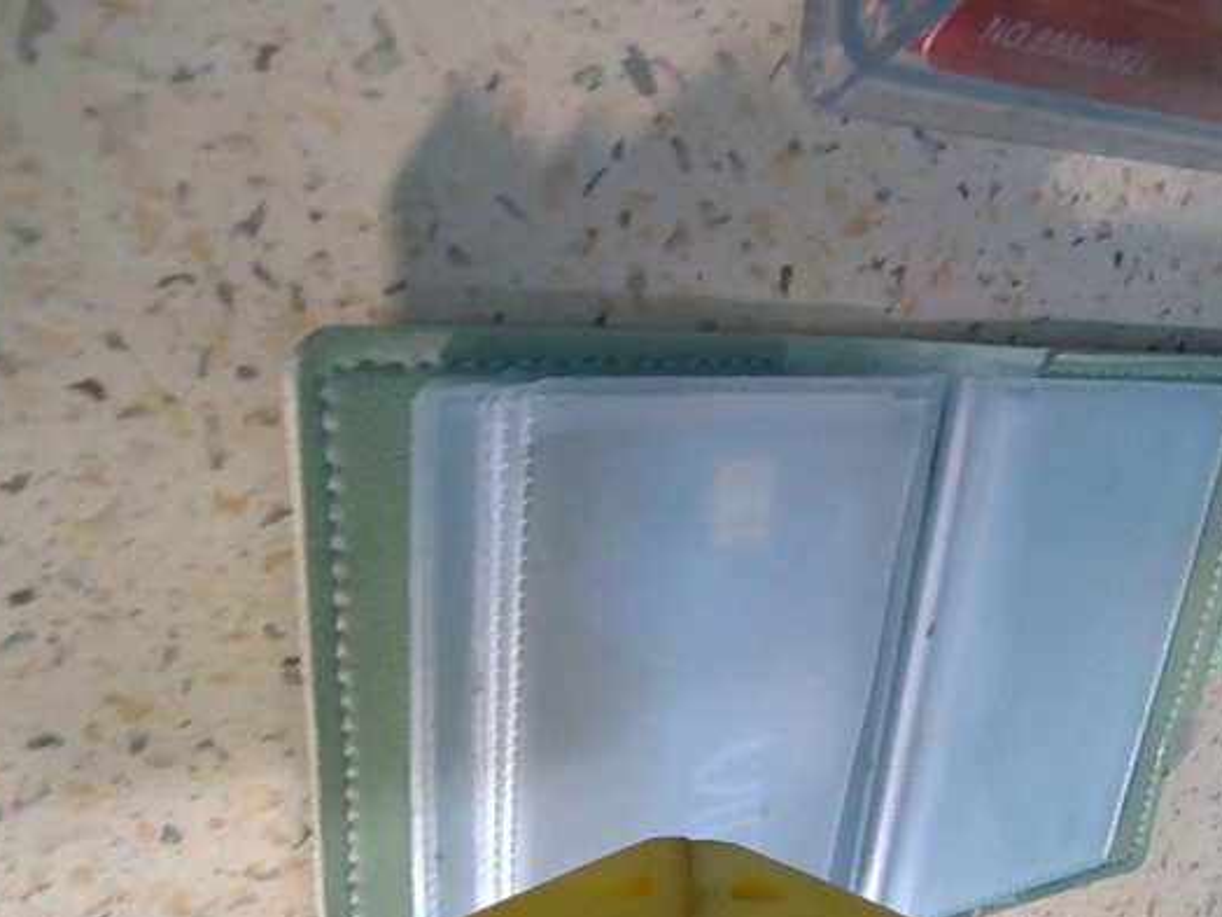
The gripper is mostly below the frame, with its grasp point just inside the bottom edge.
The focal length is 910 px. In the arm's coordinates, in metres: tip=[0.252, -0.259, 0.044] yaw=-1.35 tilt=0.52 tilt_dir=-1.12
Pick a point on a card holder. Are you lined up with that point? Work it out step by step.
Card holder: pixel (724, 677)
Going straight down, the gripper lands at: (599, 779)
Offset right in the picture: about 0.017 m
Offset up in the picture: about 0.009 m
Picture right, in the arm's axes = (cos(yaw), sin(yaw)) = (cos(-1.35), sin(-1.35)) = (0.219, -0.976)
Picture up, in the arm's axes = (-sin(yaw), cos(yaw)) = (0.976, 0.219)
Move = offset right * picture right + offset up * picture up = 0.017 * (0.219, -0.976) + 0.009 * (0.976, 0.219) = (0.013, -0.015) m
Target = tip + move = (0.252, -0.259) + (0.013, -0.015) = (0.265, -0.274) m
Distance to move = sqrt(0.013^2 + (-0.015)^2) = 0.01985 m
Lined up (within 0.02 m)? 0.01985 < 0.02, so yes
